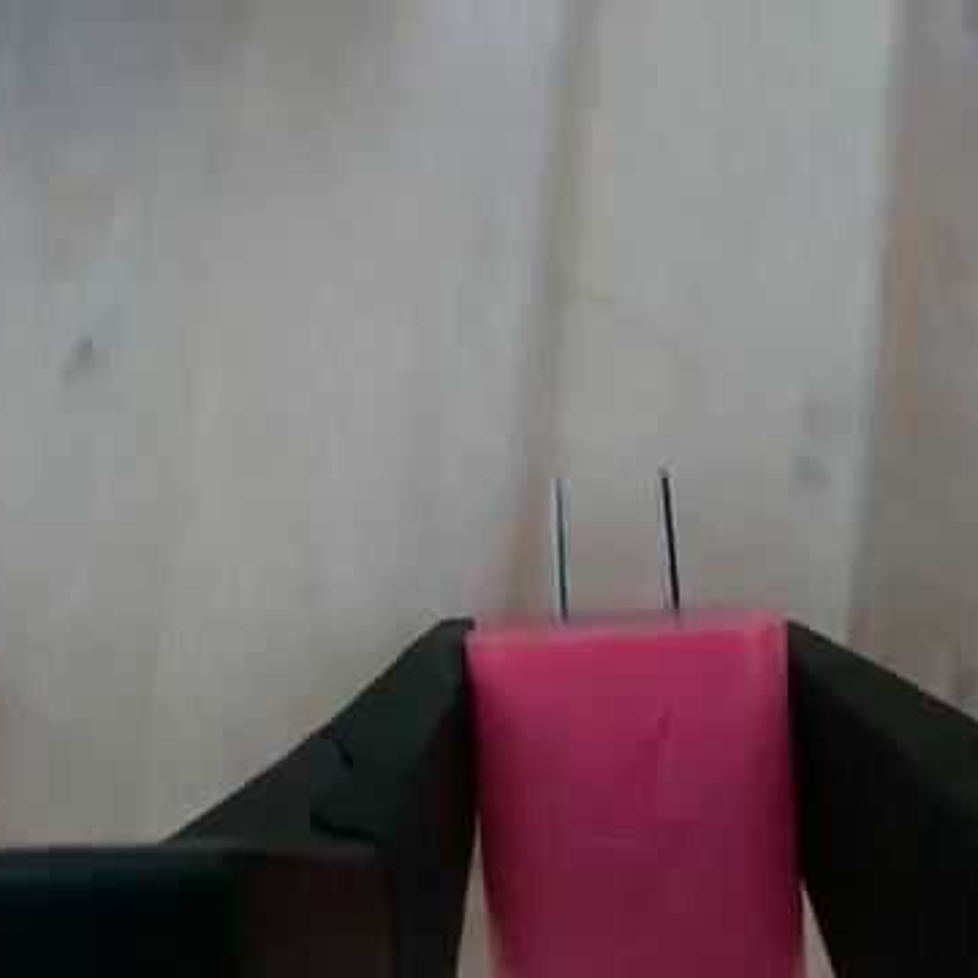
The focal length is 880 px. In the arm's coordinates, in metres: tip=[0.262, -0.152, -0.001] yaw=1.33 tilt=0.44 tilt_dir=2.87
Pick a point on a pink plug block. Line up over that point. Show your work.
Pink plug block: pixel (628, 775)
Spot straight below the gripper: (615, 652)
Offset right in the image ~ -0.002 m
Offset up in the image ~ -0.010 m
Image right, in the arm's axes = (cos(yaw), sin(yaw)) = (cos(1.33), sin(1.33)) = (0.238, 0.971)
Image up, in the arm's axes = (-sin(yaw), cos(yaw)) = (-0.971, 0.238)
Move = offset right * image right + offset up * image up = -0.002 * (0.238, 0.971) + (-0.010) * (-0.971, 0.238) = (0.009, -0.004) m
New position = tip + move = (0.262, -0.152) + (0.009, -0.004) = (0.271, -0.156) m
Length of the move = sqrt(0.009**2 + (-0.004)**2) = 0.010 m
Lined up already (within 0.02 m)? 0.010 < 0.02, so yes
